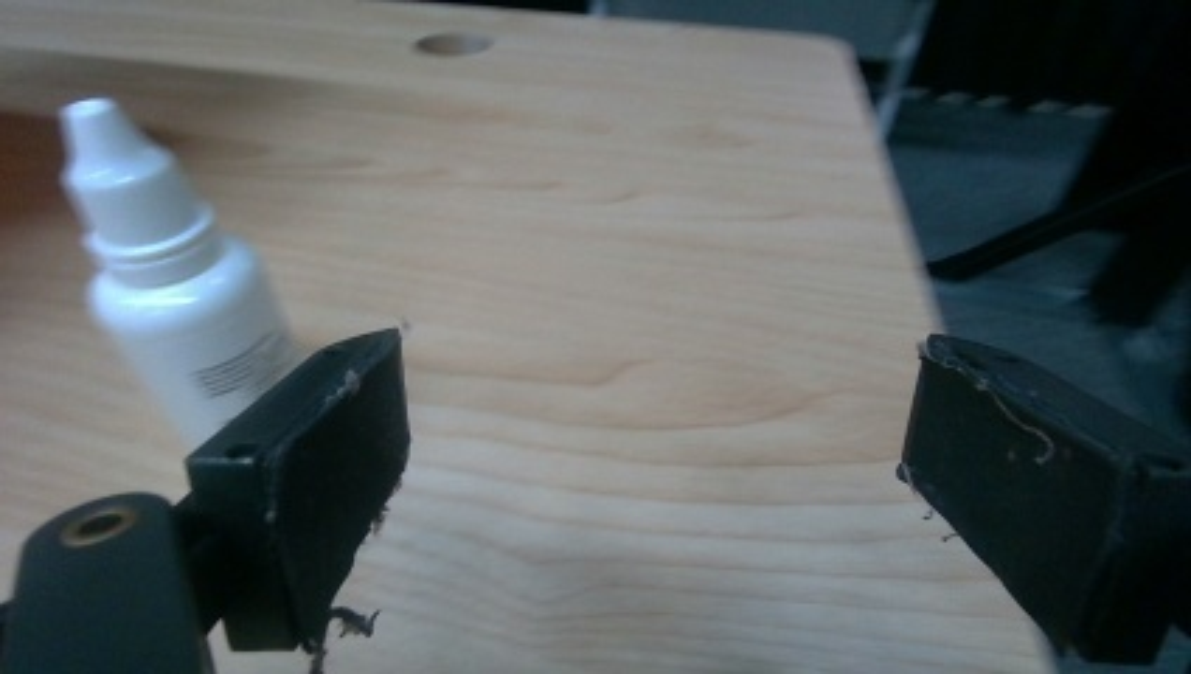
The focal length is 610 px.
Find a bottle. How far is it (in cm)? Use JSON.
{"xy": [181, 299], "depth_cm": 12.2}
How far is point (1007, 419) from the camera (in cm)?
7.6
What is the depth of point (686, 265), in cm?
21.4
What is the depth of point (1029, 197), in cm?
135.9
